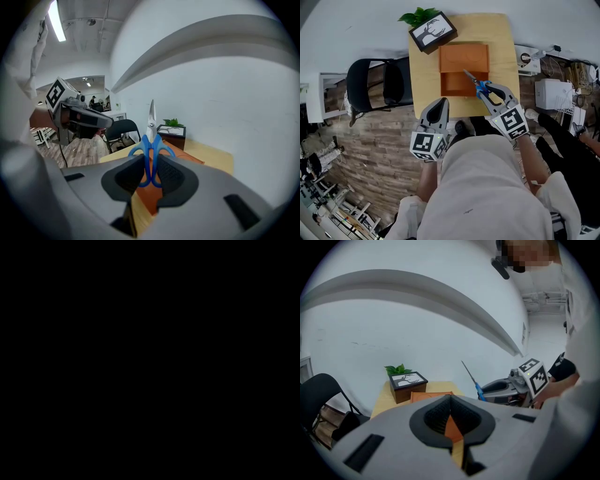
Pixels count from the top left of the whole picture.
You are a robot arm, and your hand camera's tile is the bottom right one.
Input: At what distance from the camera does the container @ (428, 395) appear? Give it in millimeters. Tell me briefly.
Output: It's about 359 mm away.
Input: quick q: the spot at (436, 318) farther from cam than the spot at (496, 352)?
Output: no
Input: Along the viewing direction, how far away is the spot at (509, 382)? Give it in millimeters. Tell me briefly.
Output: 171 mm from the camera.
Input: Looking at this photo, what's the depth of the spot at (495, 355)? Give it in millimeters. Tell me briefly.
Output: About 1010 mm.
Input: Distance between the spot at (436, 318) and the container @ (428, 395) please
Give it in millimeters. Tell me briefly.
Output: roughly 558 mm
